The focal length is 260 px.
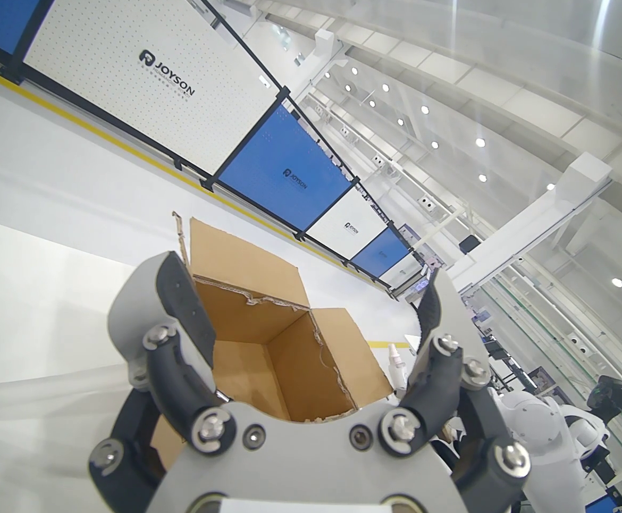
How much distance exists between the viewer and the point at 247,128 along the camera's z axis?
228.6 centimetres

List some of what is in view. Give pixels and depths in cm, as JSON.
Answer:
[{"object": "open box", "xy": [292, 350], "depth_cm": 58.2}]

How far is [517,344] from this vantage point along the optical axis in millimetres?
7477

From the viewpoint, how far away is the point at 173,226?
1.745m

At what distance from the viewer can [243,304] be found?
0.476 metres

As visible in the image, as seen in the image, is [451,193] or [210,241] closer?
[210,241]

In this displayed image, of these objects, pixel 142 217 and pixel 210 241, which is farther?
pixel 142 217

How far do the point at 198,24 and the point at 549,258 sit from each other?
10.095m

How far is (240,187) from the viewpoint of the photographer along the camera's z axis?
2.696 meters

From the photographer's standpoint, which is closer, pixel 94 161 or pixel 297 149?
pixel 94 161

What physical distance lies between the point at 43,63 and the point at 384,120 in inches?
355.85

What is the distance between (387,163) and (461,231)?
3068 millimetres

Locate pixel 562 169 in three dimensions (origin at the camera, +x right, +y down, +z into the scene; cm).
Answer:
(647.7, -225.3, 614.2)

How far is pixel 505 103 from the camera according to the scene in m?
6.314

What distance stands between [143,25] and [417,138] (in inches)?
341.58

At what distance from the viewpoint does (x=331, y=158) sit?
114.93 inches

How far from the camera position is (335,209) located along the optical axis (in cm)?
358.6

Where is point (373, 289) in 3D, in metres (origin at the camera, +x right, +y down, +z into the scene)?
(1.314, 0.695, 5.293)
